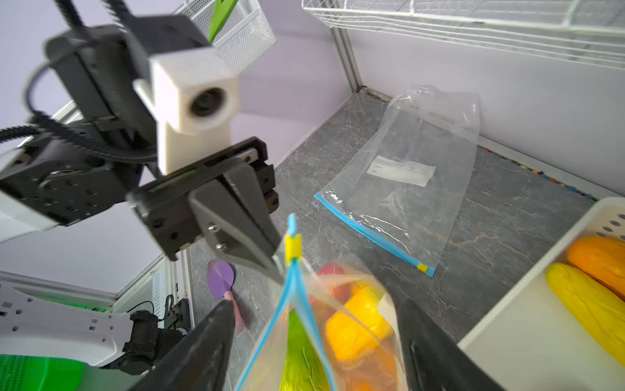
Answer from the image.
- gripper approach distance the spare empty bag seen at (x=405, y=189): 0.34 m.
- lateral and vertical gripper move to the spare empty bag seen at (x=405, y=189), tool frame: Right: 0.18 m; down: 0.11 m.
